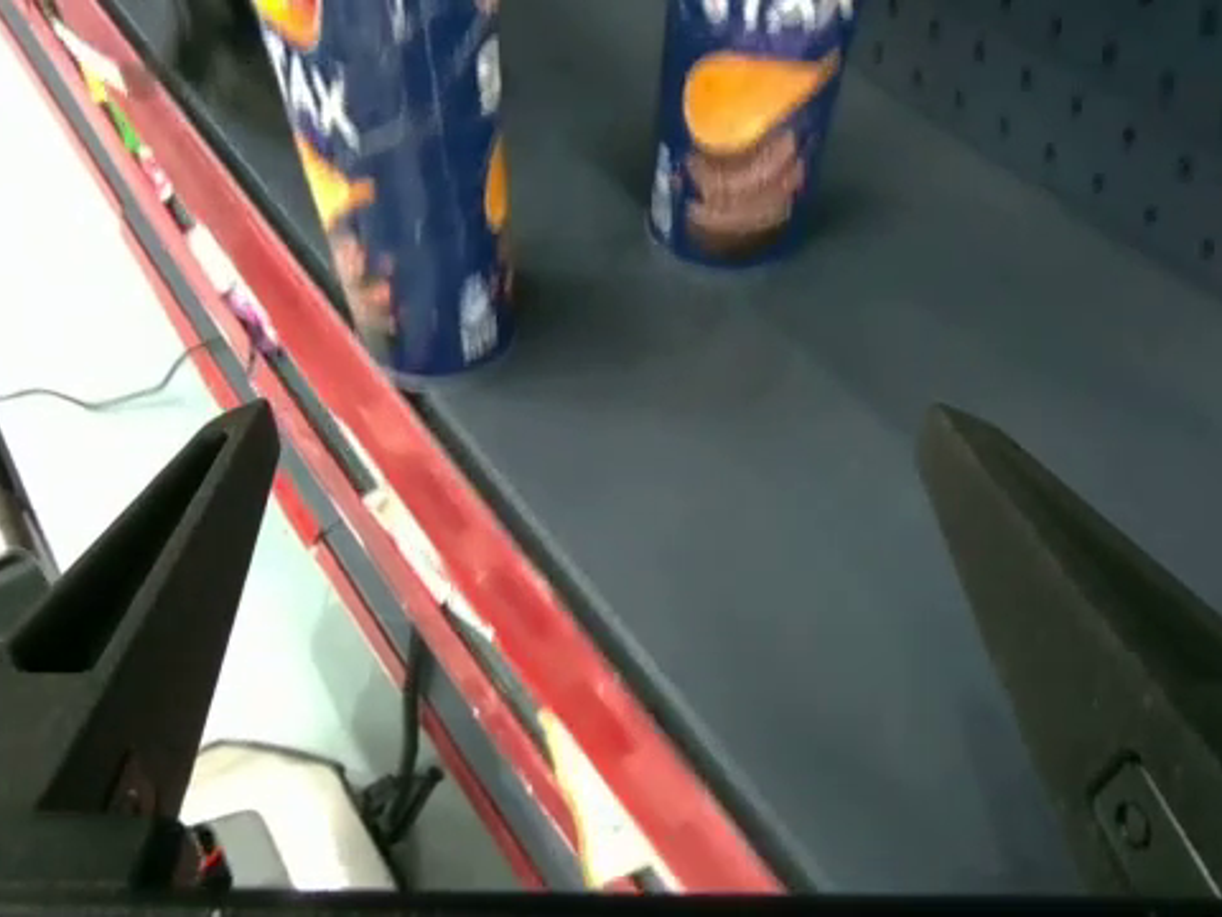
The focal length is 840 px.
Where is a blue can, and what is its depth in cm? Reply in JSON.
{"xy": [754, 52], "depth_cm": 26.1}
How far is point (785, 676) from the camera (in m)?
0.259
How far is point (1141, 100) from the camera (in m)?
0.327
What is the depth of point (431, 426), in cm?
31.8
